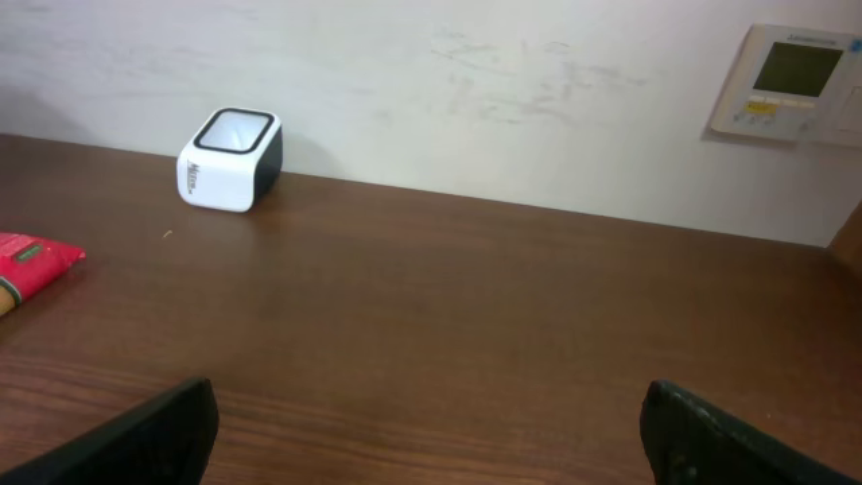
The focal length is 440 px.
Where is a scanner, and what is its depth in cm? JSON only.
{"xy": [230, 159], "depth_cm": 48.7}
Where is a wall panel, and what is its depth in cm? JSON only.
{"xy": [795, 81], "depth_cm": 53.4}
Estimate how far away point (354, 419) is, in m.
0.285
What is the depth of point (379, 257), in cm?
46.5
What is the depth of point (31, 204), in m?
0.468
